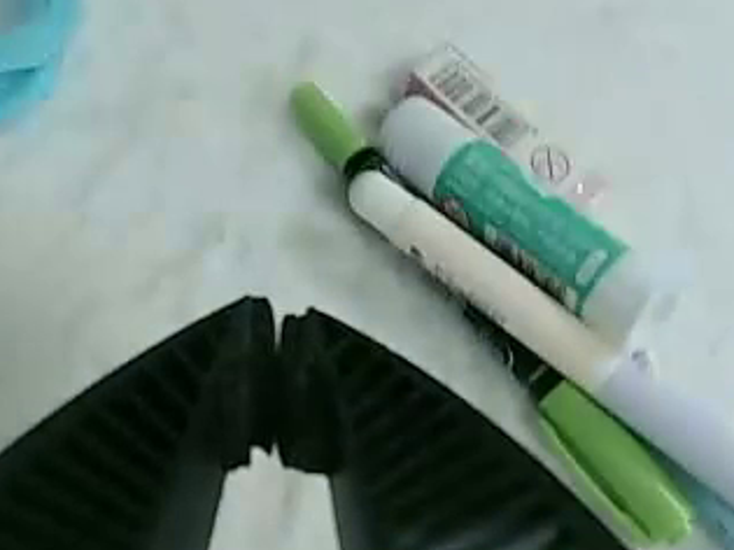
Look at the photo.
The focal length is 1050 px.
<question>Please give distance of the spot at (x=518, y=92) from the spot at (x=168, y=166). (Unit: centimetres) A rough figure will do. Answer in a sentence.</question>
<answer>They're about 10 centimetres apart.</answer>
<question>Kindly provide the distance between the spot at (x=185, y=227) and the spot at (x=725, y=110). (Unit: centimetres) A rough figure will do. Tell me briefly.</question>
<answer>Straight line: 16 centimetres.</answer>
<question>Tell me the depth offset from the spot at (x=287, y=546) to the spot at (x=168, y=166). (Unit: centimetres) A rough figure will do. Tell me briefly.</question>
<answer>About 3 centimetres.</answer>
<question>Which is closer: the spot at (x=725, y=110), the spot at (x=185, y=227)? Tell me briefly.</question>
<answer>The spot at (x=185, y=227), it seems.</answer>
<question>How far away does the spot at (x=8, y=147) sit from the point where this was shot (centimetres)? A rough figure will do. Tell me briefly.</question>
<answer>Maybe 26 centimetres.</answer>
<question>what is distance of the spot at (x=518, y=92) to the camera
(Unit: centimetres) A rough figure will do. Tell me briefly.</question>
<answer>Approximately 29 centimetres.</answer>
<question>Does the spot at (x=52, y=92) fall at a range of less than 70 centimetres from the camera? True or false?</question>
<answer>true</answer>
